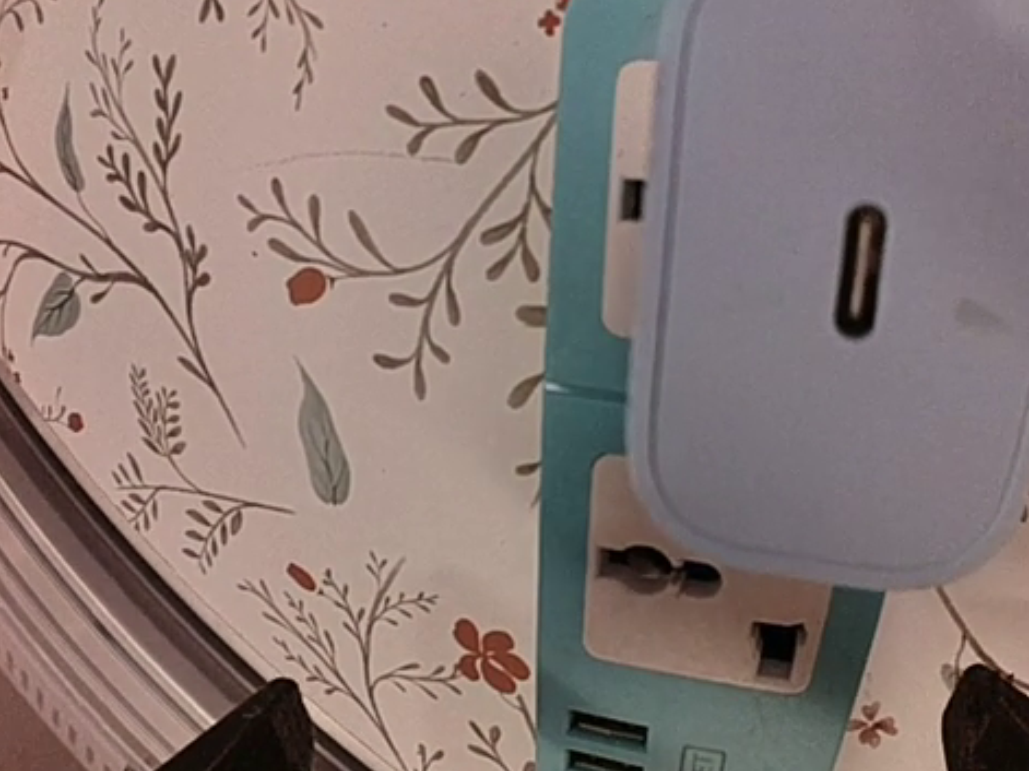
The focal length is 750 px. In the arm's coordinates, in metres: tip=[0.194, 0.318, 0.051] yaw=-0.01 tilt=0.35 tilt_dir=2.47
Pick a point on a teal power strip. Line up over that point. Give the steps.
Teal power strip: at (726, 697)
Spot straight below the gripper: (647, 681)
Gap right in the picture ≈ 0.012 m
Gap up in the picture ≈ -0.002 m
Picture right, in the arm's axes = (cos(yaw), sin(yaw)) = (cos(-0.01), sin(-0.01)) = (1.000, -0.010)
Picture up, in the arm's axes = (-sin(yaw), cos(yaw)) = (0.010, 1.000)
Move = gap right * picture right + gap up * picture up = 0.012 * (1.000, -0.010) + (-0.002) * (0.010, 1.000) = (0.012, -0.002) m
Goal = tip + move = (0.194, 0.318) + (0.012, -0.002) = (0.206, 0.316) m
Length of the move = sqrt(0.012^2 + (-0.002)^2) = 0.012 m
Already lined up (within 0.02 m)? 0.012 < 0.02, so yes
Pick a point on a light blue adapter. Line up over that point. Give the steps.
Light blue adapter: at (868, 261)
Spot straight below the gripper: (647, 681)
Gap right in the picture ≈ 0.024 m
Gap up in the picture ≈ 0.067 m
Picture right, in the arm's axes = (cos(yaw), sin(yaw)) = (cos(-0.01), sin(-0.01)) = (1.000, -0.010)
Picture up, in the arm's axes = (-sin(yaw), cos(yaw)) = (0.010, 1.000)
Move = gap right * picture right + gap up * picture up = 0.024 * (1.000, -0.010) + 0.067 * (0.010, 1.000) = (0.025, 0.067) m
Goal = tip + move = (0.194, 0.318) + (0.025, 0.067) = (0.219, 0.385) m
Length of the move = sqrt(0.025^2 + 0.067^2) = 0.072 m
Already lined up (within 0.02 m)? 0.072 >= 0.02, so no
